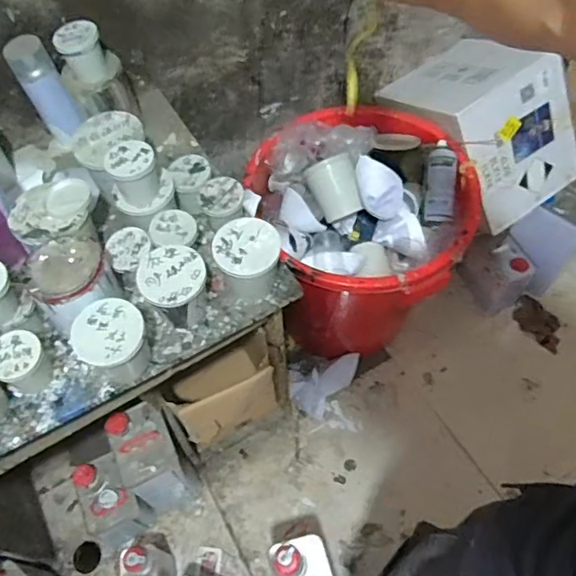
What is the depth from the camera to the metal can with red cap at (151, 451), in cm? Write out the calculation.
Opposite edges: (120, 412), (176, 508)
True span across the line of sight ≈ 25.5 cm
Span in the image = sqrt((176 - 120)^2 + (508 - 412)^2) = 111 px
Focal length ≈ 540 px
Distance = focal length * true span / span in the image = 540 * 25.5 / 111 = 124.1 cm
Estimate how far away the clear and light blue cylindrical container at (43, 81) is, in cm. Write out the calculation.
Opposite edges: (14, 37), (72, 134)
True span across the line of sight ≈ 19.2 cm
Span in the image = sqrt((72 - 14)^2 + (134 - 37)^2) = 113 px
Distance = focal length * true span / span in the image = 540 * 19.2 / 113 = 91.8 cm
